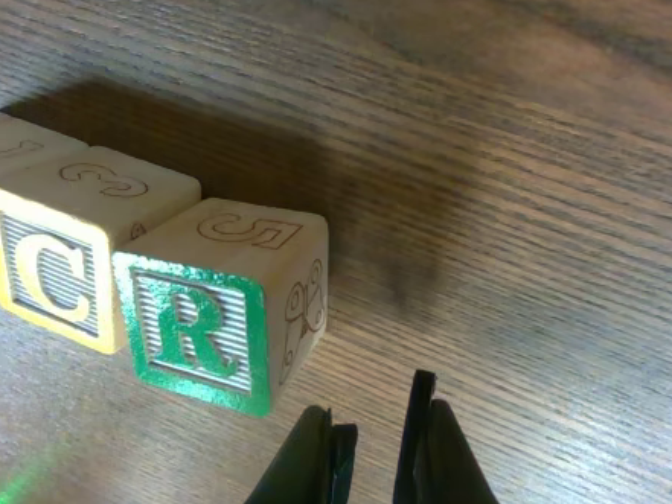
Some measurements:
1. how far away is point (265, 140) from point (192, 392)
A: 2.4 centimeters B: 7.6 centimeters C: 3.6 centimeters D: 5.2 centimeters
D
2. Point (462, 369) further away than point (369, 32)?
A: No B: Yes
B
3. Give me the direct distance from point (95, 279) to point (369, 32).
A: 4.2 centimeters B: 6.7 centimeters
B
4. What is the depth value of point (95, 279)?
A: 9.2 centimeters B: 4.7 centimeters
A
